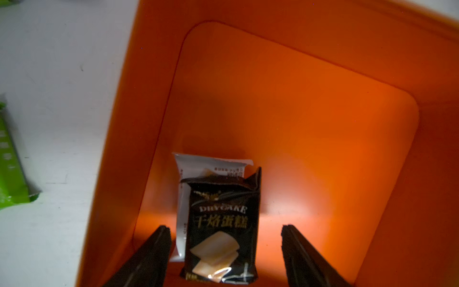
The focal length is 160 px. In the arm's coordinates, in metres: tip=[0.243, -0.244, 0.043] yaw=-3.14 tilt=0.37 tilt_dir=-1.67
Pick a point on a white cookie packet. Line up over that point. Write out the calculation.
White cookie packet: at (191, 169)
Where the gripper would land: (227, 231)
Error right in the picture: about -0.024 m
Error up in the picture: about 0.031 m
Picture right, in the arm's axes = (cos(yaw), sin(yaw)) = (cos(-3.14), sin(-3.14)) = (-1.000, -0.002)
Picture up, in the arm's axes = (-sin(yaw), cos(yaw)) = (0.002, -1.000)
Move = error right * picture right + error up * picture up = -0.024 * (-1.000, -0.002) + 0.031 * (0.002, -1.000) = (0.024, -0.031) m
Goal = tip + move = (0.243, -0.244) + (0.024, -0.031) = (0.267, -0.275) m
Distance to move = sqrt(0.024^2 + (-0.031)^2) = 0.039 m
Lined up before moving (within 0.02 m)? 0.039 >= 0.02, so no
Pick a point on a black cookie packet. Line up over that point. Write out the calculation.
Black cookie packet: at (221, 231)
Where the gripper would land: (227, 231)
Error right in the picture: about -0.004 m
Error up in the picture: about 0.000 m
Picture right, in the arm's axes = (cos(yaw), sin(yaw)) = (cos(-3.14), sin(-3.14)) = (-1.000, -0.002)
Picture up, in the arm's axes = (-sin(yaw), cos(yaw)) = (0.002, -1.000)
Move = error right * picture right + error up * picture up = -0.004 * (-1.000, -0.002) + 0.000 * (0.002, -1.000) = (0.004, 0.000) m
Goal = tip + move = (0.243, -0.244) + (0.004, 0.000) = (0.247, -0.244) m
Distance to move = sqrt(0.004^2 + 0.000^2) = 0.004 m
Lined up before moving (within 0.02 m)? 0.004 < 0.02, so yes
